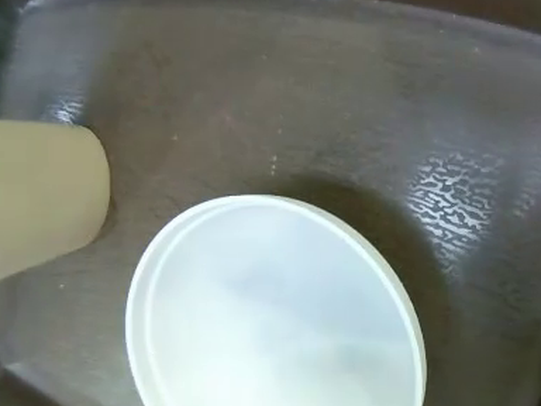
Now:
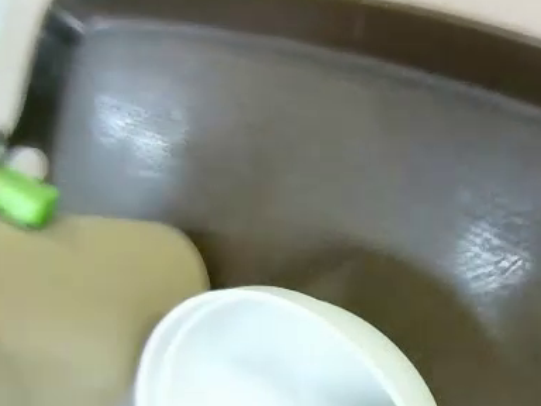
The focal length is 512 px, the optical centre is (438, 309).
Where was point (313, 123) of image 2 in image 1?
[211, 54]
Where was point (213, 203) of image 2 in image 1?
[131, 142]
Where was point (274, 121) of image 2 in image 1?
[178, 58]
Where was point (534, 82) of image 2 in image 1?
out of view
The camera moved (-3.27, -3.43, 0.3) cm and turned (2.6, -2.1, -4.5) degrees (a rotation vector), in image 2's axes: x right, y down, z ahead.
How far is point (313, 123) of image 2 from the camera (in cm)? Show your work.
Match in image 1: (211, 54)
Lens distortion: too large to triangulate
Depth: about 19.7 cm
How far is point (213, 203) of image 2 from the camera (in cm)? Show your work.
Match in image 1: (131, 142)
Lens distortion: too large to triangulate
Depth: about 21.4 cm
